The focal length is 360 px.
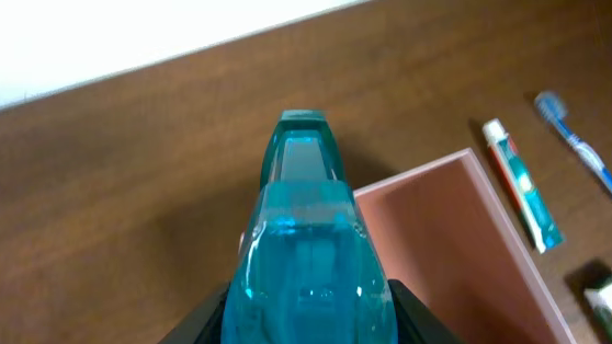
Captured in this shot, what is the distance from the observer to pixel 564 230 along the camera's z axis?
1.252 ft

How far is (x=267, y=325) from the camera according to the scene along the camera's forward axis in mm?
64

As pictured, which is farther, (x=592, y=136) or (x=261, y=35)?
(x=592, y=136)

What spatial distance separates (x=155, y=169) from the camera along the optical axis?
332mm

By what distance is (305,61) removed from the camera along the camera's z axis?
39.9cm

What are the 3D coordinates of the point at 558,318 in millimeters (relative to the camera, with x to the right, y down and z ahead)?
(180, 105, 247)

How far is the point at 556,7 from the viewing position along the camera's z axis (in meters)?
0.500

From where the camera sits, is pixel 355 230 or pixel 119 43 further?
pixel 119 43

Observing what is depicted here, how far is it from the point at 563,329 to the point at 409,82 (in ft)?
0.919

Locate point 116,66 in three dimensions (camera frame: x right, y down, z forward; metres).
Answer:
(-0.185, -0.104, 0.351)

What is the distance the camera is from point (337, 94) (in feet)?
1.283

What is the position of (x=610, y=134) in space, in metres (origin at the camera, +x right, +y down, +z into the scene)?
(0.386, -0.048, 0.438)

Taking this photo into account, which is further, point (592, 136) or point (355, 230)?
point (592, 136)

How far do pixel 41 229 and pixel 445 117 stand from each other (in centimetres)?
41.2

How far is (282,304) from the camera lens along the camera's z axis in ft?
0.207

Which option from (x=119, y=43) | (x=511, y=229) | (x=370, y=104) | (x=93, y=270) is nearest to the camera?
(x=511, y=229)

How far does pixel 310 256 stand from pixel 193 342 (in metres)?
0.026

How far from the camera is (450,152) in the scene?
15.41 inches

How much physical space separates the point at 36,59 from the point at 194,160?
6.01 inches

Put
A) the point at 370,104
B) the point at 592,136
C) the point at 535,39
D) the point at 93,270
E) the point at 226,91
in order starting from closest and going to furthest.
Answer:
the point at 93,270 < the point at 226,91 < the point at 370,104 < the point at 592,136 < the point at 535,39

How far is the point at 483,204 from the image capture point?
0.930ft

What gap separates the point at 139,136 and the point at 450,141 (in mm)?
324

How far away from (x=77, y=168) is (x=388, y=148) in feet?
0.984
